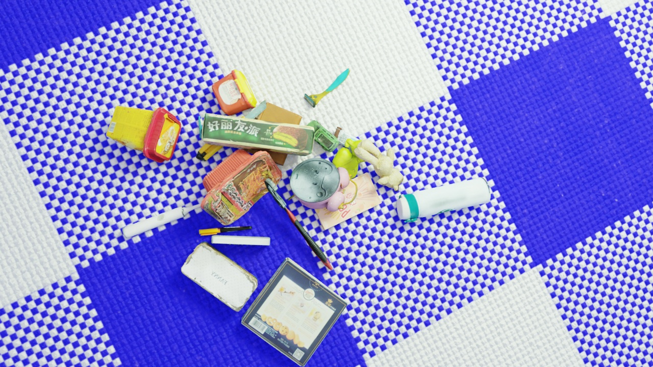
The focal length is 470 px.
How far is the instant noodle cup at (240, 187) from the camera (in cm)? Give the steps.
Edge pixels: (207, 212), (269, 153)
Real size across the view ≈ 19.4 cm
Size in pixels = √((269 - 207)² + (212 - 153)²) = 86 px
Depth = focal length · real size / size in pixels = 470 · 19.4 / 86 = 106.0 cm
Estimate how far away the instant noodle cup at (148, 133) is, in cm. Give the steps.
Edge pixels: (112, 117), (177, 141)
Real size across the view ≈ 15.8 cm
Size in pixels = √((177 - 112)² + (141 - 117)²) = 69 px
Depth = focal length · real size / size in pixels = 470 · 15.8 / 69 = 107.6 cm
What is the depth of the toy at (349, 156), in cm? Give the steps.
Edge pixels: (359, 139), (337, 167)
Real size across the view ≈ 8.6 cm
Size in pixels = √((359 - 337)² + (167 - 139)²) = 36 px
Depth = focal length · real size / size in pixels = 470 · 8.6 / 36 = 112.3 cm
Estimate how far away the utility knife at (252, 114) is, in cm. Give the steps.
Edge pixels: (197, 158), (266, 103)
Real size across the view ≈ 21.0 cm
Size in pixels = √((266 - 197)² + (158 - 103)²) = 88 px
Depth = focal length · real size / size in pixels = 470 · 21.0 / 88 = 112.2 cm
